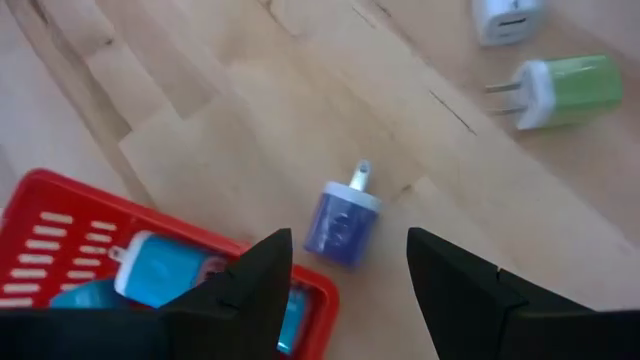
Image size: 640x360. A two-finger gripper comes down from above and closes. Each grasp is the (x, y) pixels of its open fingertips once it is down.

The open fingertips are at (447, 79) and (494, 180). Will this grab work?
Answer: No

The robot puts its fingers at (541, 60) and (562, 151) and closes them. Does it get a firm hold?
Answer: Yes

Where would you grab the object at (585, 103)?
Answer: [[541, 55], [583, 152]]

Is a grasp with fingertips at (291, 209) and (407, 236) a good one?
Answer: Yes

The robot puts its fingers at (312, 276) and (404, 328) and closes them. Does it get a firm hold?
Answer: No

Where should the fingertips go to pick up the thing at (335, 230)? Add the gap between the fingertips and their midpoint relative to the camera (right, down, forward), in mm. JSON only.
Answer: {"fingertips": [[301, 212], [392, 243]], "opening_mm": 48, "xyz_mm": [11, 22, 162]}

